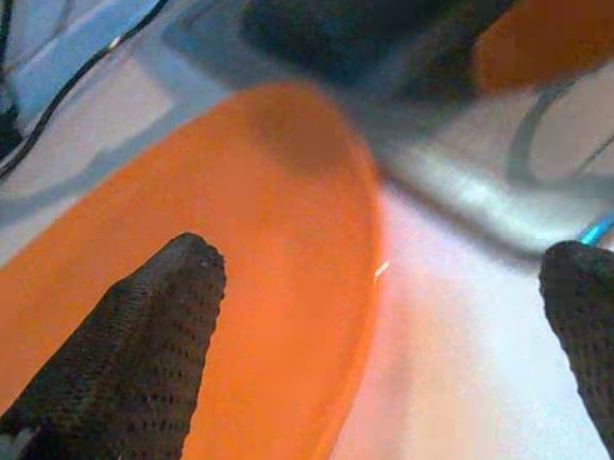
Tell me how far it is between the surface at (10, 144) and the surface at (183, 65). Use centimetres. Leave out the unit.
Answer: 16.9
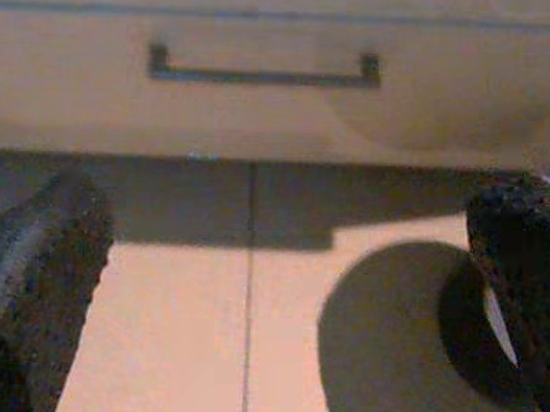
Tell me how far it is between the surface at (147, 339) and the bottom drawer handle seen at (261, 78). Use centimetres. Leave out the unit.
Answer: 36.9
